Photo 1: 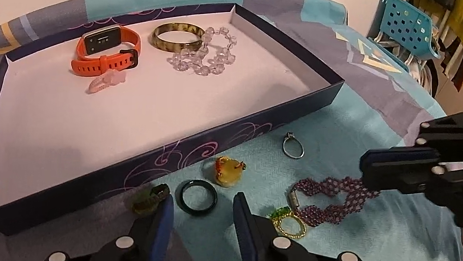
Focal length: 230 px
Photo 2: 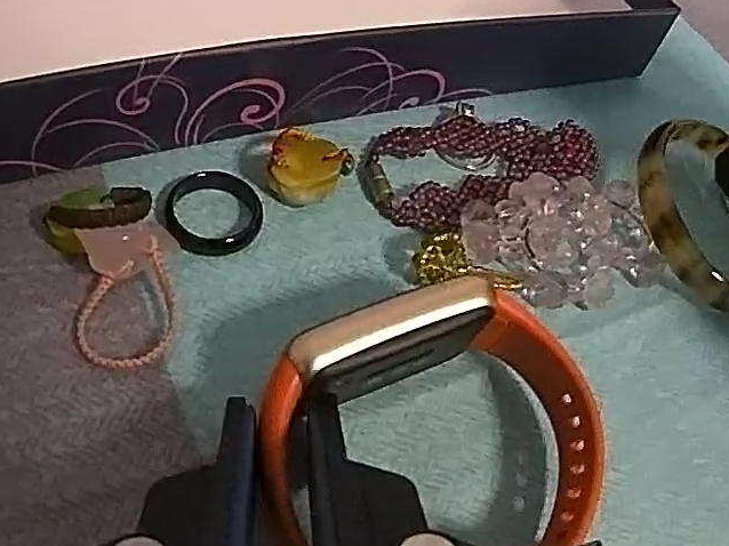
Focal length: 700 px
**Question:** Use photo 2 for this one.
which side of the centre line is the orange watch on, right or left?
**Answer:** right

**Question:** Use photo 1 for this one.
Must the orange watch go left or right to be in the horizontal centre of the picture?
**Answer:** right

